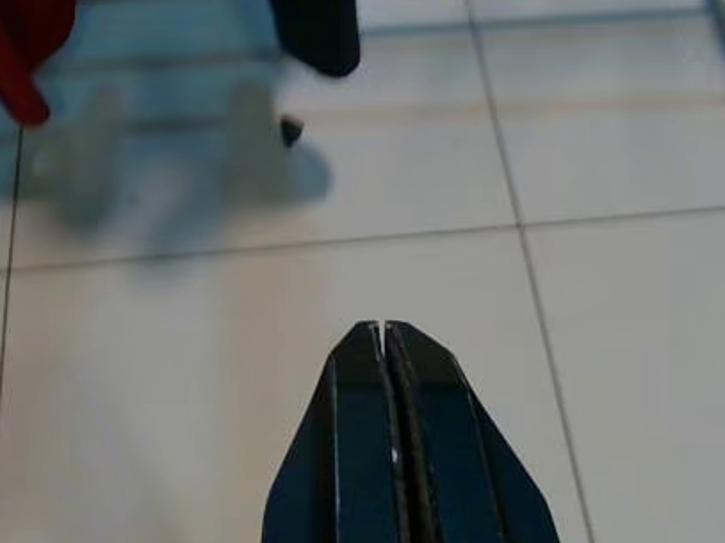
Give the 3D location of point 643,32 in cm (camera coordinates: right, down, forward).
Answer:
(37.0, -31.5, 96.1)

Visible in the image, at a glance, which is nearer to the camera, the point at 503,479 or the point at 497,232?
the point at 503,479

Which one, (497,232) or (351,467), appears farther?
(497,232)

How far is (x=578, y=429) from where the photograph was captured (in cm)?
75.4

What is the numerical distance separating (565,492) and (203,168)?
53.3cm

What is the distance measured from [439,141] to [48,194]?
46.9cm

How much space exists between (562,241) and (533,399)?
0.191m

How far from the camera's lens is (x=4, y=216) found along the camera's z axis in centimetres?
81.9

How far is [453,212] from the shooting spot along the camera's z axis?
84.5cm

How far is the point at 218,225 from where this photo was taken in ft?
2.716

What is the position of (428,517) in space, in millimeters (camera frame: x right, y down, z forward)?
(6, 24, 72)

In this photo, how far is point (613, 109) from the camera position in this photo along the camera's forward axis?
2.991 ft

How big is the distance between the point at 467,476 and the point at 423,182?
0.795 meters

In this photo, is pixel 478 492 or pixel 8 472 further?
pixel 8 472

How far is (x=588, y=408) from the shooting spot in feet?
2.505

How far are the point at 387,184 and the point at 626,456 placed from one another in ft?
1.278

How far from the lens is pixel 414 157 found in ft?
2.855

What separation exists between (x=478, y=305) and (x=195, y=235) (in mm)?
329

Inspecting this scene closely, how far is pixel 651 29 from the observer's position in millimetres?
965

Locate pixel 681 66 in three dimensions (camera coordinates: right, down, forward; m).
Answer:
(0.410, -0.264, 0.944)

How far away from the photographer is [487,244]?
32.71 inches
